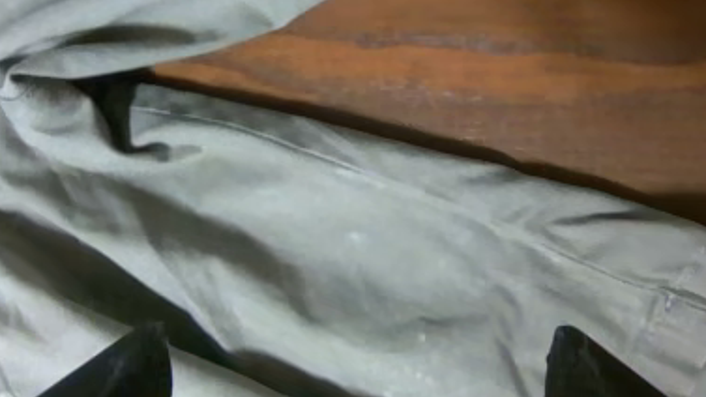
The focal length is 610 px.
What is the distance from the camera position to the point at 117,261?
26.4 centimetres

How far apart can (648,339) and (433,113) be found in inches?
3.97

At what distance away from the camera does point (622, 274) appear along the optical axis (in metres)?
0.196

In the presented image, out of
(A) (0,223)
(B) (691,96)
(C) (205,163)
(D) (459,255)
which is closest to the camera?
(B) (691,96)

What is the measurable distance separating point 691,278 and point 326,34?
14.6cm

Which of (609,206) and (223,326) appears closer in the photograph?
(609,206)

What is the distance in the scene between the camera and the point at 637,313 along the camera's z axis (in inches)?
7.70

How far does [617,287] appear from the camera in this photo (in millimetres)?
197

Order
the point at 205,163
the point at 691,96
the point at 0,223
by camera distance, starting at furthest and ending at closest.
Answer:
the point at 0,223 > the point at 205,163 > the point at 691,96

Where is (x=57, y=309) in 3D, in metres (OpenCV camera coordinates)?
(-0.133, 0.050, 0.279)

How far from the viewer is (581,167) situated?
0.643 ft

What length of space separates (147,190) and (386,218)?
0.342ft

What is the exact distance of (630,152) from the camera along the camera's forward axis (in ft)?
0.625

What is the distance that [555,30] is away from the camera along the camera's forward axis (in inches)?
7.60

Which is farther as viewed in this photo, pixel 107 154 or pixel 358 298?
pixel 107 154

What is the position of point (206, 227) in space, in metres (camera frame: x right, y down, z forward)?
(-0.059, 0.011, 0.247)

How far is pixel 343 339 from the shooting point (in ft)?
0.761

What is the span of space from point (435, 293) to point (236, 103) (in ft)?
0.341

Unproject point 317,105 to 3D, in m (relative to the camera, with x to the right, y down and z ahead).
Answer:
(-0.013, -0.035, 0.225)

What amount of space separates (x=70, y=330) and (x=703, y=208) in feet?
0.845

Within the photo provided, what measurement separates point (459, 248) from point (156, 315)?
0.436 ft

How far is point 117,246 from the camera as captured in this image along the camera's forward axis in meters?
0.263

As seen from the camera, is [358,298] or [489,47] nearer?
[489,47]
